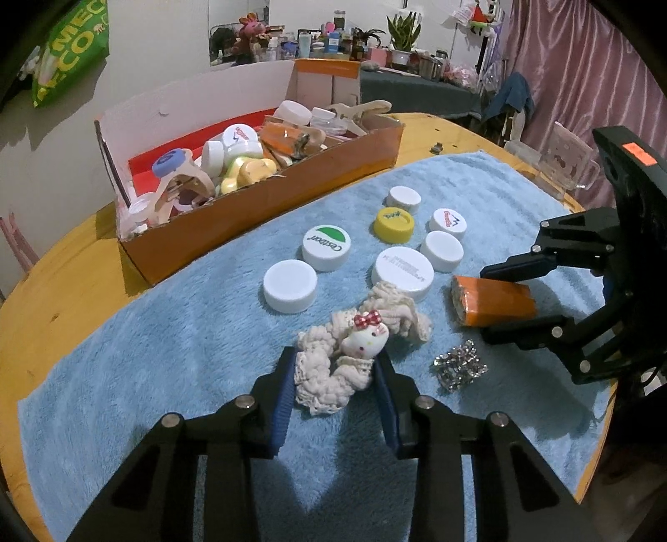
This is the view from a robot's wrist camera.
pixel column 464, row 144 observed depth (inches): 14.6
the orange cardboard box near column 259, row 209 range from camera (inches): 6.7
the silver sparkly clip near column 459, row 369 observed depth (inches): 4.5
